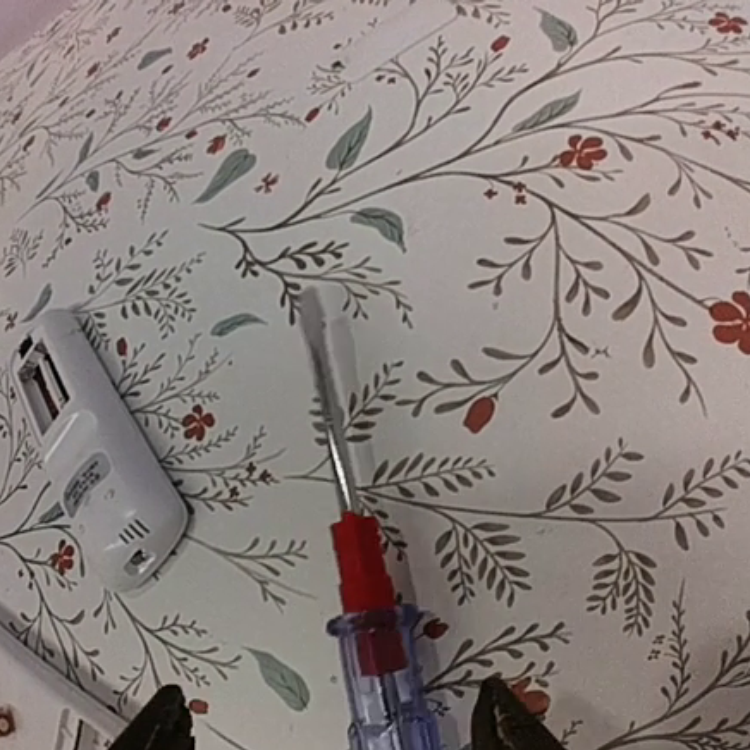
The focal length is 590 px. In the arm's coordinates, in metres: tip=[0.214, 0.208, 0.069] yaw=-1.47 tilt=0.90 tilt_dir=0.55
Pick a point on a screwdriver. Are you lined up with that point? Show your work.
Screwdriver: pixel (365, 585)
Spot straight below the gripper: (441, 671)
Gap right in the image ≈ -0.011 m
Gap up in the image ≈ 0.024 m
Image right, in the arm's axes = (cos(yaw), sin(yaw)) = (cos(-1.47), sin(-1.47)) = (0.101, -0.995)
Image up, in the arm's axes = (-sin(yaw), cos(yaw)) = (0.995, 0.101)
Move = gap right · image right + gap up · image up = -0.011 · (0.101, -0.995) + 0.024 · (0.995, 0.101) = (0.023, 0.013) m
Goal = tip + move = (0.214, 0.208) + (0.023, 0.013) = (0.237, 0.221) m
Distance to move = √(0.023² + 0.013²) = 0.026 m
Lined up (within 0.02 m)? 0.026 ≥ 0.02, so no
